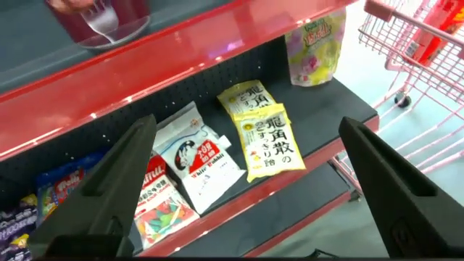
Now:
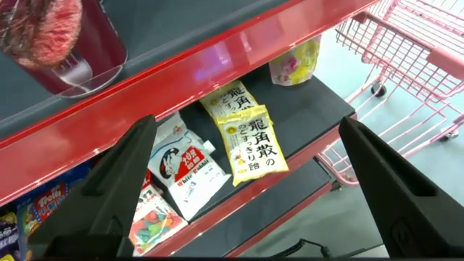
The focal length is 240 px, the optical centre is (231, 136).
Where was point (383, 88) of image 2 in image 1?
[407, 98]
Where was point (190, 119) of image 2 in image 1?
[207, 115]
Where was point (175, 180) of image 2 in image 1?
[190, 171]
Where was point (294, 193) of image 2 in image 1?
[310, 200]
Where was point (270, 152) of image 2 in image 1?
[287, 150]
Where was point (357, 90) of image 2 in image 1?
[379, 99]
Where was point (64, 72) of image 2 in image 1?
[92, 17]
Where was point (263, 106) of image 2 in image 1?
[281, 104]
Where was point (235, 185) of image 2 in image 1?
[249, 181]
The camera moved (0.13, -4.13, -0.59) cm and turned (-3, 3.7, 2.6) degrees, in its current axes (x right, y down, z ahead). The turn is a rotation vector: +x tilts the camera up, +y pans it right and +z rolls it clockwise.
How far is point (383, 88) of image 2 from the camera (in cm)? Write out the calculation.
In image 1: (407, 98)
Lens distortion: small
Without the rotation = (407, 98) rotated by (3, -3.7, -2.6) degrees = (384, 80)
Parallax in y = 80 − 88 = -8 px, too small to triangulate
Estimated depth ≈ 115.4 cm
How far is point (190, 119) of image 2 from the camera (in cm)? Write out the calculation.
In image 1: (207, 115)
Lens distortion: small
Without the rotation = (207, 115) rotated by (3, -3.7, -2.6) degrees = (190, 104)
Parallax in y = 104 − 119 = -15 px
Pixels from centre = 104 − 136 = -32 px
Depth = (focal length × move down − pixels from centre × move ahead) / parallax = (240 × (-4.13) − (-32) × (-0.59)) / (-15) = (-991.2 − 18.88) / (-15) = -1010.08 / (-15) = 67.3 cm
